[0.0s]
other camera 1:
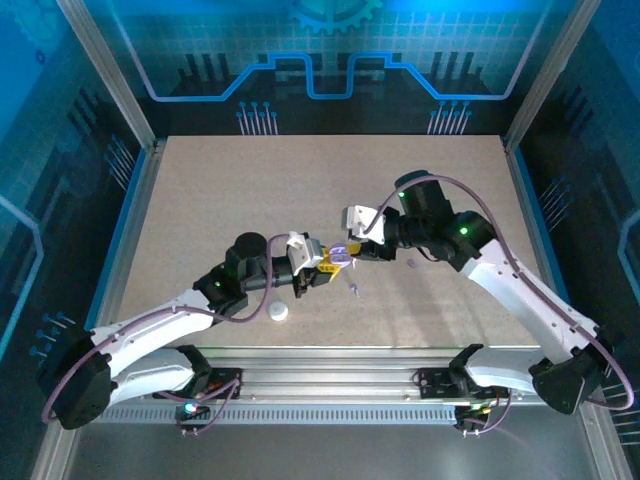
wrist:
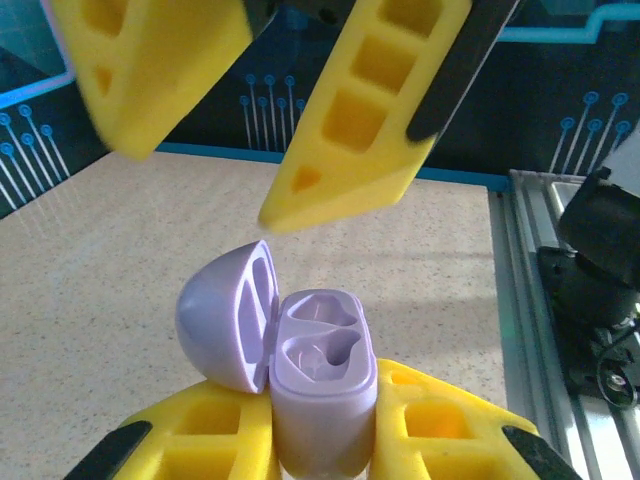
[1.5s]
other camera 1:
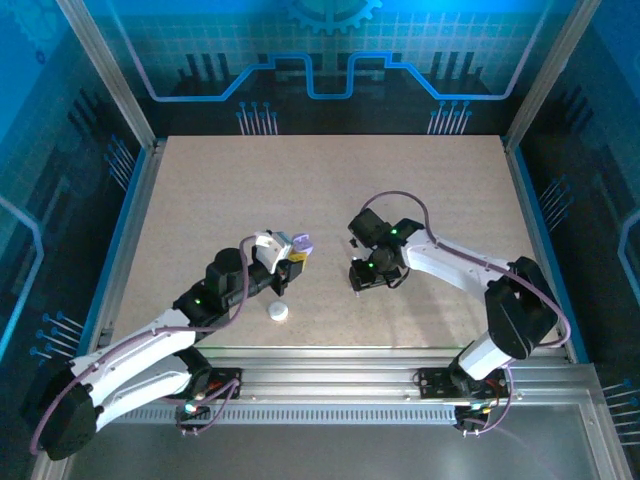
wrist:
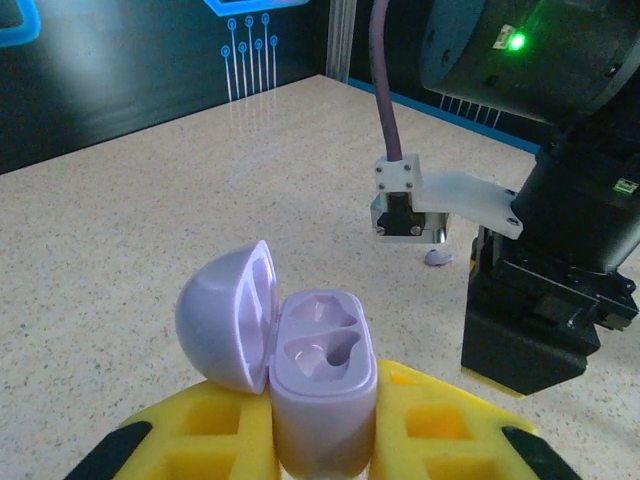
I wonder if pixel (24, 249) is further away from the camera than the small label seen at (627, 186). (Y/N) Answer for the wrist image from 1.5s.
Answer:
Y
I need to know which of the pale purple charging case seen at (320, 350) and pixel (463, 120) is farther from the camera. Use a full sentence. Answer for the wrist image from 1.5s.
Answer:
For the pale purple charging case seen at (320, 350) versus pixel (463, 120), the deeper object is pixel (463, 120).
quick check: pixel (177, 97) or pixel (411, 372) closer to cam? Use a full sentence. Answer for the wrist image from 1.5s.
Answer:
Between pixel (411, 372) and pixel (177, 97), the nearer to the camera turns out to be pixel (411, 372).
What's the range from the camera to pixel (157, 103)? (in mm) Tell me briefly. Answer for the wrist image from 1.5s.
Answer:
From the lens, pixel (157, 103) is about 610 mm away.
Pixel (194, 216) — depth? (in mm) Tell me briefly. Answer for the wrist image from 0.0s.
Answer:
Pixel (194, 216) has a depth from the camera of 573 mm.
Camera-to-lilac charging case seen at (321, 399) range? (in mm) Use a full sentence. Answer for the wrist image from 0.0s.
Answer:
In camera coordinates, the lilac charging case seen at (321, 399) has a depth of 63 mm.
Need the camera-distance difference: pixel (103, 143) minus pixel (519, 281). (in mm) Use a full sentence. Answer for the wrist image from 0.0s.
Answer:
Along the depth axis, pixel (103, 143) lies beyond pixel (519, 281) by 294 mm.
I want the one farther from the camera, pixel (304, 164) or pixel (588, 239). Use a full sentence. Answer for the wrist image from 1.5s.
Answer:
Comparing pixel (304, 164) with pixel (588, 239), the object at greater depth is pixel (304, 164).
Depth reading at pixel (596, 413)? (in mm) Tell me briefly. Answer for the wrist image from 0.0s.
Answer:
The depth of pixel (596, 413) is 320 mm.
